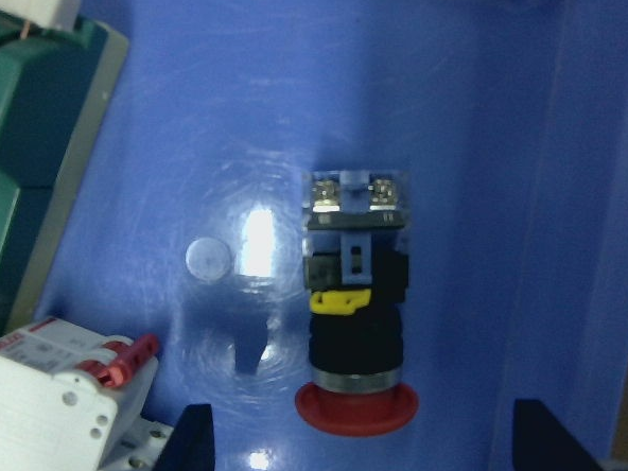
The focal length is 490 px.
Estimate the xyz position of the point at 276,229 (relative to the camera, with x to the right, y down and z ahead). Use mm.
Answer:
(-13, -2, 169)

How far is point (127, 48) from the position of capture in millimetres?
162

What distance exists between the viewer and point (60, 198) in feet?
0.53

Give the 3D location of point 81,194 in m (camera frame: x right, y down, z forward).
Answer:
(-0.079, -0.014, 0.168)

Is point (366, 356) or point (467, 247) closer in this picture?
point (366, 356)

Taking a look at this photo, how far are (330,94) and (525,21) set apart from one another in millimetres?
67

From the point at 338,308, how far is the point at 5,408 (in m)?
0.10

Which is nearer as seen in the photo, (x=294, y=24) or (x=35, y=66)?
(x=35, y=66)

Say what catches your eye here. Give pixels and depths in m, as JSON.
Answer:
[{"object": "tray wall", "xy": [573, 192], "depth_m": 0.156}, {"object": "button", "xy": [356, 320], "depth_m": 0.141}]

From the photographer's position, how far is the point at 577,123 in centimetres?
15.7

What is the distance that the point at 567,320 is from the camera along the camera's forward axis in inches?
6.11

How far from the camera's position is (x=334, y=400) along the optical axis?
14.7cm

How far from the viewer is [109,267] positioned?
17.1cm

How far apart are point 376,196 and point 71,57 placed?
93 mm

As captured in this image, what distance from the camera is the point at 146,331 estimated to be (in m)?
0.17

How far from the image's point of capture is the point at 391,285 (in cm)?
13.9

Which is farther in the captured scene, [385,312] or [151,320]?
[151,320]

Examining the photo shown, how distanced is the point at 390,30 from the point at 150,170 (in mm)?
92
